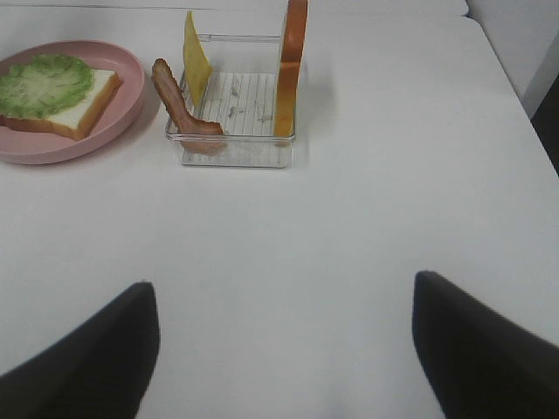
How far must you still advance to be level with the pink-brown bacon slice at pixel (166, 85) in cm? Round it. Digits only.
35

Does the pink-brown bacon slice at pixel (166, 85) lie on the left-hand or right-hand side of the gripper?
left

